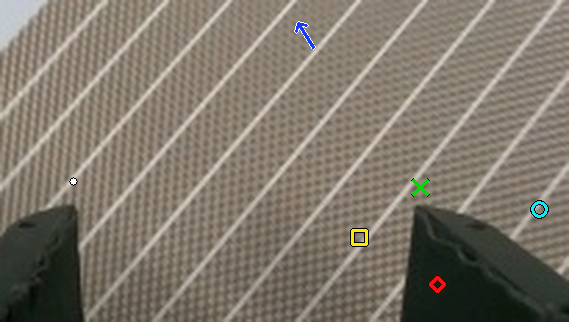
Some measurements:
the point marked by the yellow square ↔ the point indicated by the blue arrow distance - 2.2 inches
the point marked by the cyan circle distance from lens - 5.9 inches
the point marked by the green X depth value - 5.9 inches
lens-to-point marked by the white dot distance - 5.7 inches
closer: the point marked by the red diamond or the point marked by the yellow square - the point marked by the red diamond
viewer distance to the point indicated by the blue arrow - 6.2 inches
